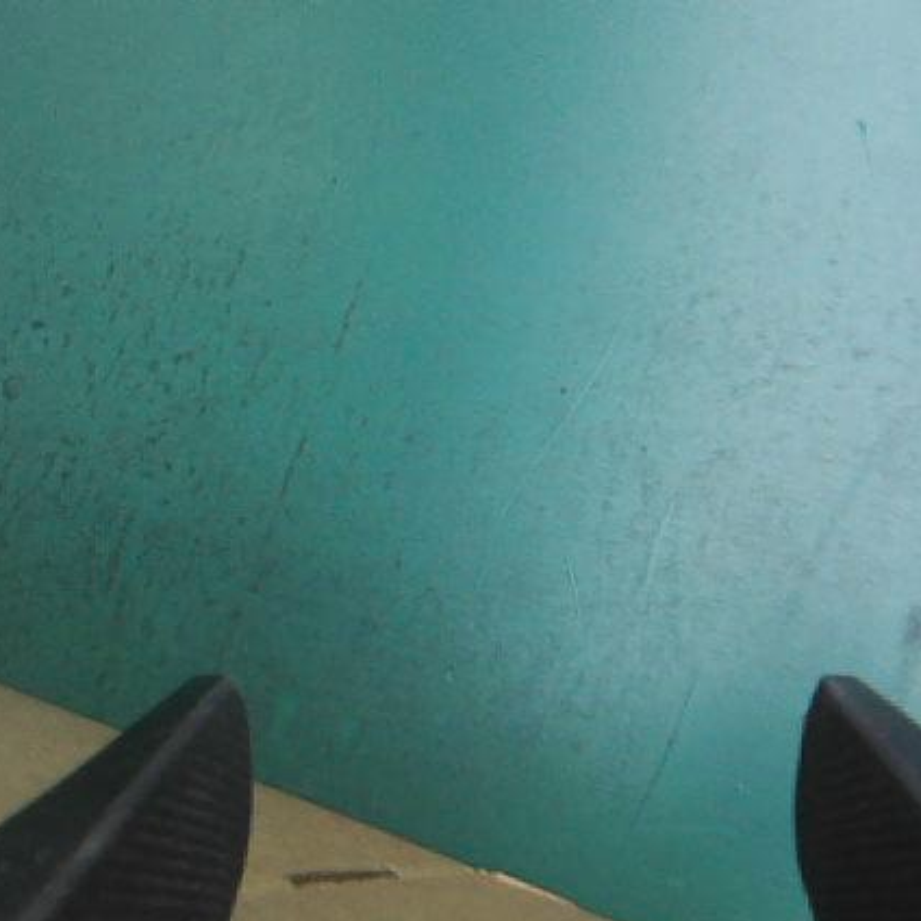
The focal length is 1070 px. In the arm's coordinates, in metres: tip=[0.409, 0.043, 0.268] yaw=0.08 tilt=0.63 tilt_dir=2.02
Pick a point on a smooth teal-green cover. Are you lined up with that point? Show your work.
Smooth teal-green cover: pixel (524, 385)
Going straight down, the gripper lands at: (678, 727)
Offset right in the picture ≈ -0.045 m
Offset up in the picture ≈ 0.103 m
Picture right, in the arm's axes = (cos(yaw), sin(yaw)) = (cos(0.08), sin(0.08)) = (0.997, 0.080)
Picture up, in the arm's axes = (-sin(yaw), cos(yaw)) = (-0.080, 0.997)
Move = offset right · picture right + offset up · picture up = -0.045 · (0.997, 0.080) + 0.103 · (-0.080, 0.997) = (-0.053, 0.099) m
Goal = tip + move = (0.409, 0.043) + (-0.053, 0.099) = (0.356, 0.142) m
Length of the move = √((-0.053)² + 0.099²) = 0.112 m
Lined up (within 0.02 m)? 0.112 ≥ 0.02, so no
